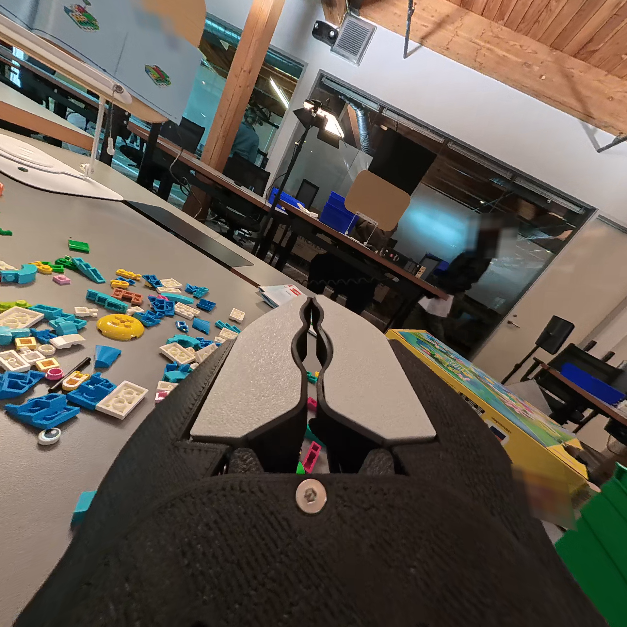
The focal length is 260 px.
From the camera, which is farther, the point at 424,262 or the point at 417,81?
the point at 417,81

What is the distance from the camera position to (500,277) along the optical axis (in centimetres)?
342.0

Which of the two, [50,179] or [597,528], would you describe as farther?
[50,179]

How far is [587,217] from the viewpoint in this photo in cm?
304.6

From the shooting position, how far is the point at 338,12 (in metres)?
3.003

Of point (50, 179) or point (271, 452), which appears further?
point (50, 179)

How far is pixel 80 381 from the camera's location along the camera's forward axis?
156 mm

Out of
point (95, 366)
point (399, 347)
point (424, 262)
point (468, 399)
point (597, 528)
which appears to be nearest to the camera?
point (399, 347)

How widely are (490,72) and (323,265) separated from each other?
10.553 ft

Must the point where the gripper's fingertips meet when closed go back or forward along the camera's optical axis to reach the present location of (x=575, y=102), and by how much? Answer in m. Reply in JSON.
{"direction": "forward", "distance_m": 2.634}

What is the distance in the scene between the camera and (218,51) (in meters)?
3.591

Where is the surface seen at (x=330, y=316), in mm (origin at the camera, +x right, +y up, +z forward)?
(7, -1, 106)

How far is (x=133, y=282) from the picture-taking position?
0.275 m

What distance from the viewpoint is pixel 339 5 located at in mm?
2934

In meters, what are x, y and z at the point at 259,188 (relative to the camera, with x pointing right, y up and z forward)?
(-0.634, 1.457, 3.067)

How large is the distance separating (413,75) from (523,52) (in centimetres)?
109.5

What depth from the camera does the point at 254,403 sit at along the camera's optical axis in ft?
0.232

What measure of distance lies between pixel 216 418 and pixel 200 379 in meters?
0.015

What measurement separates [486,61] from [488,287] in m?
2.524

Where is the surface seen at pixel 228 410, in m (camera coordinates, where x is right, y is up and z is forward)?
(-0.022, -0.025, 0.069)

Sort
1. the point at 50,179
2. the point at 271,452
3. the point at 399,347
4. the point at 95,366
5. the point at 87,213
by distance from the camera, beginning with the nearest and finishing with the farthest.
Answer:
the point at 271,452
the point at 399,347
the point at 95,366
the point at 87,213
the point at 50,179

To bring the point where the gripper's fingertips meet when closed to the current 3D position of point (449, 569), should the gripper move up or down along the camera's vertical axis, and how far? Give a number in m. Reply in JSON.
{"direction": "down", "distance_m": 0.050}

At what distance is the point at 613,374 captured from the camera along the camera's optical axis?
2.547m

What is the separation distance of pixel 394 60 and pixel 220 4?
2.318 meters

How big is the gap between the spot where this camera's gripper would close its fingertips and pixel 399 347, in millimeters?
64

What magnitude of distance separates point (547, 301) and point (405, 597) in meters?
4.440

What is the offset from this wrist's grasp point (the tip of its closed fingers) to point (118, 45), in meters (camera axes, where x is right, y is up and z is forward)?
(-0.290, 0.387, 0.247)
